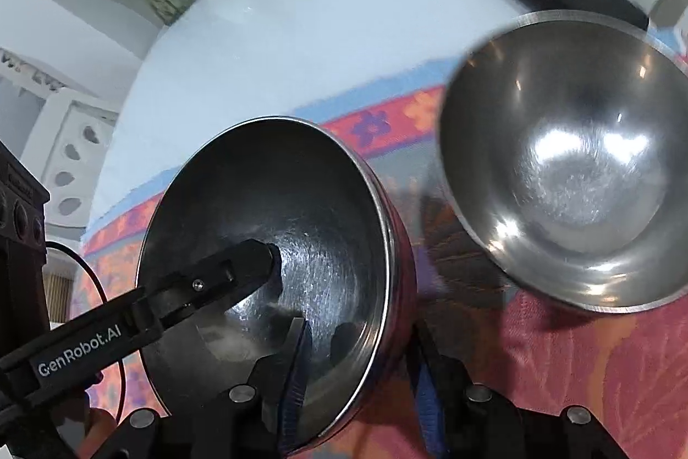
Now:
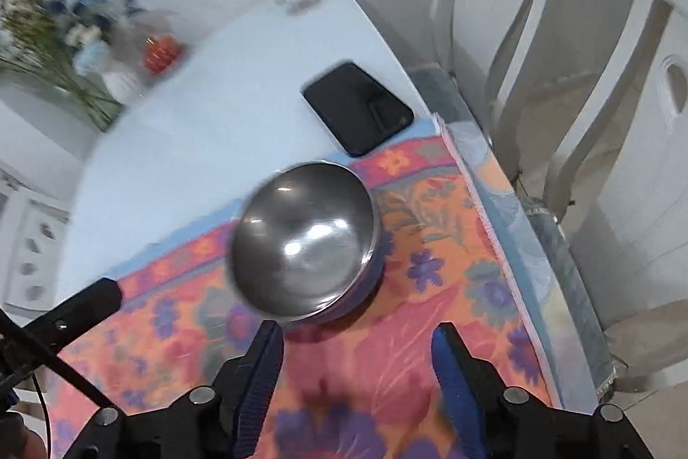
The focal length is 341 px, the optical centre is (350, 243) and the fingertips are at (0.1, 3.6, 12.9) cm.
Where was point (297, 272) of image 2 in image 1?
[535, 193]
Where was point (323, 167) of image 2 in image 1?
[598, 29]
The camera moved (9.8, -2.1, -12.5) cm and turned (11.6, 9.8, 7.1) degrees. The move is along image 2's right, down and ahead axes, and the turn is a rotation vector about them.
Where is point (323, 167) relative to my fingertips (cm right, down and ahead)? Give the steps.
Match in image 1: (598, 29)
Lens distortion: too large to triangulate
Estimated depth: about 24.0 cm
Right of the camera: about -2.0 cm
Down from the camera: about -5.5 cm
Offset = (right, down, depth) - fingertips = (-2.0, -5.5, 24.0) - (0.1, 3.6, 12.9) = (-2.1, -9.1, 11.1) cm
Between the fingers? no
